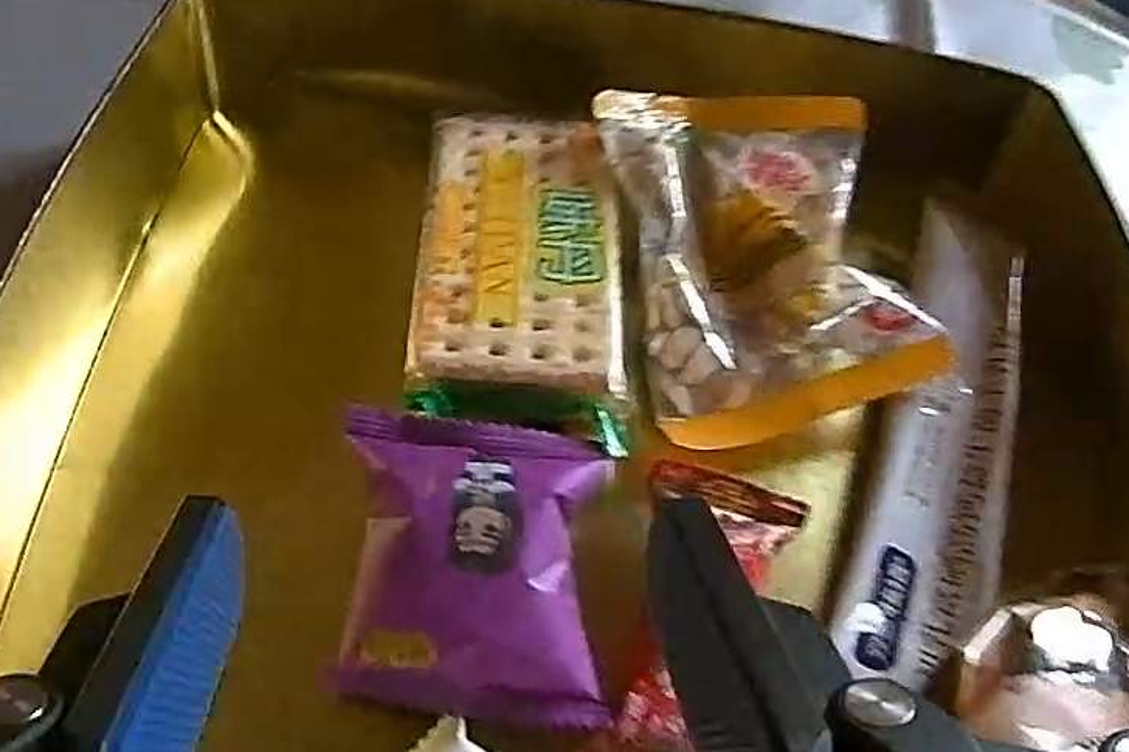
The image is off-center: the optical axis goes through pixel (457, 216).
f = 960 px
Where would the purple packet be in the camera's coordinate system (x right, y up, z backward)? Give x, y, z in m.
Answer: (0.007, -0.063, -0.177)
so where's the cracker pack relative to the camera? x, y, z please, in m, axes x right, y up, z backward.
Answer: (0.019, 0.002, -0.234)
